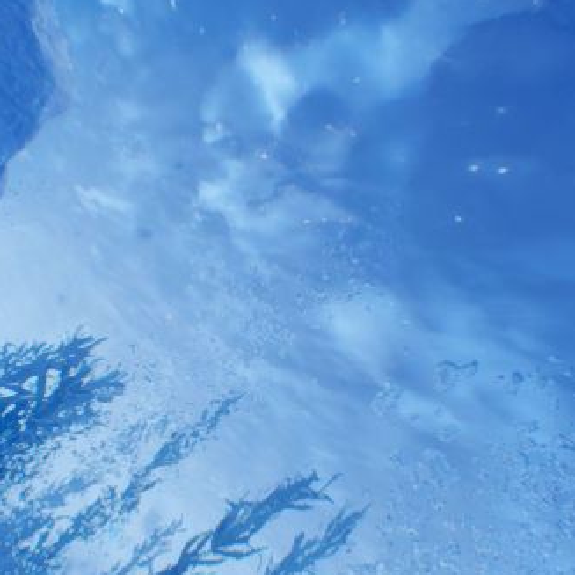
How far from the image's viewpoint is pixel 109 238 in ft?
76.6

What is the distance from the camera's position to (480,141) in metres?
10.3

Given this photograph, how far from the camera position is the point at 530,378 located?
11.7 m

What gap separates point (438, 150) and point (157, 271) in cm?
1331

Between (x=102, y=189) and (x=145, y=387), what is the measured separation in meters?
12.2

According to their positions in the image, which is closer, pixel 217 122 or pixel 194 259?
pixel 217 122

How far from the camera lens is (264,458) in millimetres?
22879

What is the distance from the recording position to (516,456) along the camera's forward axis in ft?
42.1

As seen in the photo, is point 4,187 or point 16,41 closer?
point 16,41

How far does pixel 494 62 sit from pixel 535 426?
7.15m

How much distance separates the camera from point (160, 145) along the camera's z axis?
1740 centimetres

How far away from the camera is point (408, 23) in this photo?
34.1 ft

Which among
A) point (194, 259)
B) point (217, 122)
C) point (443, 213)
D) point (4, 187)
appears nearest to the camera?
point (443, 213)

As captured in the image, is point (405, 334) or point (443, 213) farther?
point (405, 334)

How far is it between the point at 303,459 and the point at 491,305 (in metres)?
11.3

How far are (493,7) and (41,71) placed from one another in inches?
335

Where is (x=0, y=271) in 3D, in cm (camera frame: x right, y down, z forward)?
(-2073, -88, 4003)

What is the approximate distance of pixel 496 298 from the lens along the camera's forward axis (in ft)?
37.5

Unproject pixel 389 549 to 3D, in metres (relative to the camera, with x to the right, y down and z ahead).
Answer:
(3.63, 9.40, 18.98)

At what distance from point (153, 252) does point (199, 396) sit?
7227mm

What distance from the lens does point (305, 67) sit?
1233 centimetres

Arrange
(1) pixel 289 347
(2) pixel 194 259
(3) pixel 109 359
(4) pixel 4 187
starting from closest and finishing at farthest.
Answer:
(4) pixel 4 187 → (1) pixel 289 347 → (2) pixel 194 259 → (3) pixel 109 359

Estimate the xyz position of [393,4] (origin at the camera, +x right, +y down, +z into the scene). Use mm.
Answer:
(1686, -4513, 10461)
